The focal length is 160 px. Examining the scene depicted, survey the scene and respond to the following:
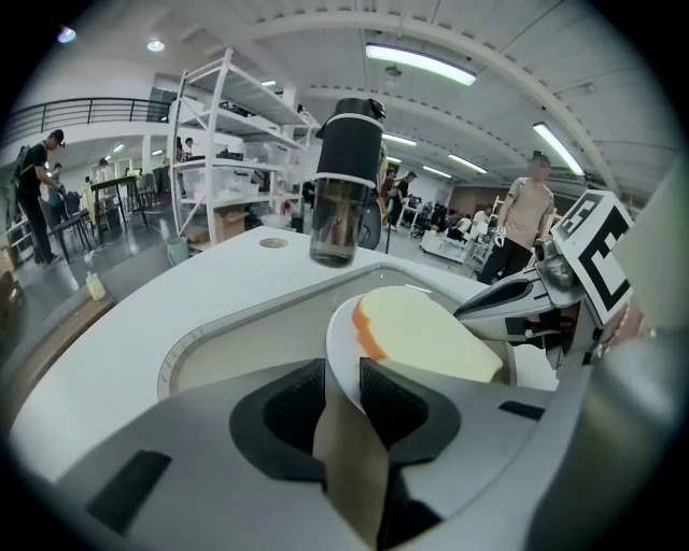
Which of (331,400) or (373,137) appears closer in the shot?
(331,400)

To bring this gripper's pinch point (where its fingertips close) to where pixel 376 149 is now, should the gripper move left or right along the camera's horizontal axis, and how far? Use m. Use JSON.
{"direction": "right", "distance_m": 0.039}

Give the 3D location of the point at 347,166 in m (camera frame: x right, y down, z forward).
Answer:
(0.006, -0.146, 0.188)

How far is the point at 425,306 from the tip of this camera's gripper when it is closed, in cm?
9.6

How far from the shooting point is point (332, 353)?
0.129 metres

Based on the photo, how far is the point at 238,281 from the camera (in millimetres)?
192

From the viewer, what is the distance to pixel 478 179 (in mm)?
3888

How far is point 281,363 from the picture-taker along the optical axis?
11.6 centimetres

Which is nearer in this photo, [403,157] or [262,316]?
[262,316]

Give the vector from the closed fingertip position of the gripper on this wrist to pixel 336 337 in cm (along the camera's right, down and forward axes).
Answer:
(-1.4, 0.0, 3.1)

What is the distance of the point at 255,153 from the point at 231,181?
776 millimetres

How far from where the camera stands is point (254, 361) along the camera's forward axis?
0.366ft

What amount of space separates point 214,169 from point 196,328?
157.1 cm

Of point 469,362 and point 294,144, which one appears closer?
point 469,362

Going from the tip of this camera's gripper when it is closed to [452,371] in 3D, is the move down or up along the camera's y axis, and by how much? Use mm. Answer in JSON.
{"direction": "down", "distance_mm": 21}

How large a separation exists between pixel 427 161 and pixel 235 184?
5.655 meters

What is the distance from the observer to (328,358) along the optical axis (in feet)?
0.421

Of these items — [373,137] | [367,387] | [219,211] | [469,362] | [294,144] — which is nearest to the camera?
[367,387]

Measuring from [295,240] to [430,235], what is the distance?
11.887ft

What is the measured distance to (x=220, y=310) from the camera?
0.144m

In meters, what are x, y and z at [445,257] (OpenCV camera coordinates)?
(2.317, -0.457, 3.326)

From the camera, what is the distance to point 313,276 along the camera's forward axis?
0.236 metres

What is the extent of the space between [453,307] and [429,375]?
8.28 inches

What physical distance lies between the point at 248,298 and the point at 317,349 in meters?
0.099

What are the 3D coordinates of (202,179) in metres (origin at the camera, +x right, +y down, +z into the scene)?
(-1.215, -0.861, 1.028)

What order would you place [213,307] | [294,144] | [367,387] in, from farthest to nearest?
[294,144]
[213,307]
[367,387]

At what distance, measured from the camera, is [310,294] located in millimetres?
194
